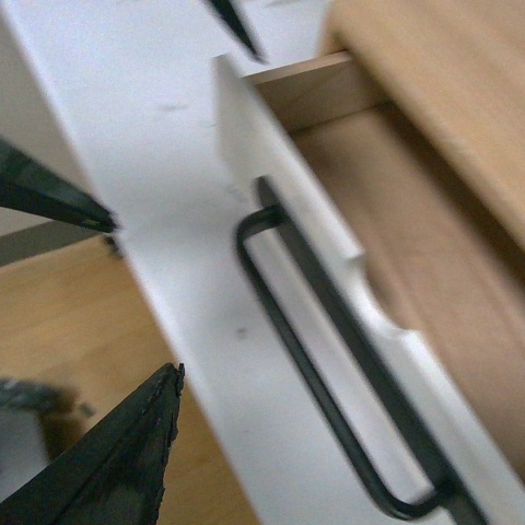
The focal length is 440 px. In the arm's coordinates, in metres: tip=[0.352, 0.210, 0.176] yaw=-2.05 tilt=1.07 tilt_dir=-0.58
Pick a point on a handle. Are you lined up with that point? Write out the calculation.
Handle: pixel (448, 492)
Where the gripper would land if lowered vertically: (246, 475)
Gap right in the image ≈ 0.072 m
Gap up in the image ≈ -0.020 m
Image right, in the arm's axes = (cos(yaw), sin(yaw)) = (cos(-2.05), sin(-2.05)) = (-0.461, -0.887)
Image up, in the arm's axes = (-sin(yaw), cos(yaw)) = (0.887, -0.461)
Move = gap right × image right + gap up × image up = 0.072 × (-0.461, -0.887) + (-0.020) × (0.887, -0.461) = (-0.051, -0.055) m
Goal = tip + move = (0.352, 0.210) + (-0.051, -0.055) = (0.301, 0.155) m
Length of the move = √((-0.051)² + (-0.055)²) = 0.075 m
Lined up (within 0.02 m)? 0.075 ≥ 0.02, so no
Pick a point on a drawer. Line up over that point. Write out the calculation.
Drawer: pixel (453, 306)
Where the gripper would land if lowered vertically: (246, 475)
Gap right in the image ≈ 0.110 m
Gap up in the image ≈ 0.087 m
Image right, in the arm's axes = (cos(yaw), sin(yaw)) = (cos(-2.05), sin(-2.05)) = (-0.461, -0.887)
Image up, in the arm's axes = (-sin(yaw), cos(yaw)) = (0.887, -0.461)
Move = gap right × image right + gap up × image up = 0.110 × (-0.461, -0.887) + 0.087 × (0.887, -0.461) = (0.026, -0.138) m
Goal = tip + move = (0.352, 0.210) + (0.026, -0.138) = (0.378, 0.072) m
Length of the move = √(0.026² + (-0.138)²) = 0.140 m
Lined up to begin with (within 0.02 m)? 0.140 ≥ 0.02, so no
